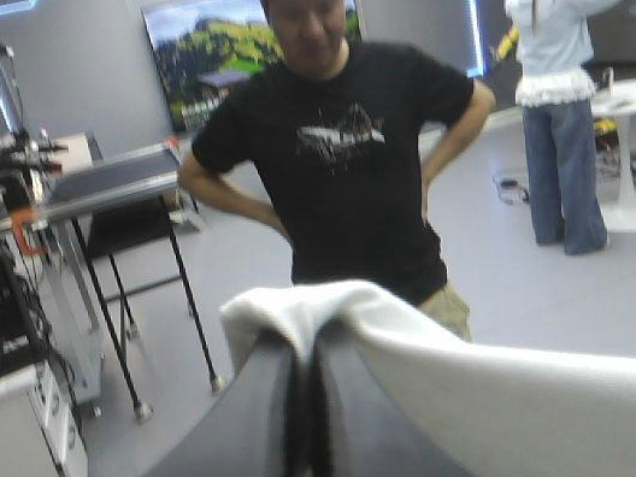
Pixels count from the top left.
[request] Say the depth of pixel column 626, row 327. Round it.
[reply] 106 inches
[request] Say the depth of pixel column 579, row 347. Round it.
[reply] 103 inches
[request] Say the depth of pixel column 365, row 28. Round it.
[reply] 204 inches
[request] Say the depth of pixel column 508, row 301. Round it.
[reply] 122 inches
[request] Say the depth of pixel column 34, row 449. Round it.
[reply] 83 inches
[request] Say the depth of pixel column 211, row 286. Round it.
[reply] 164 inches
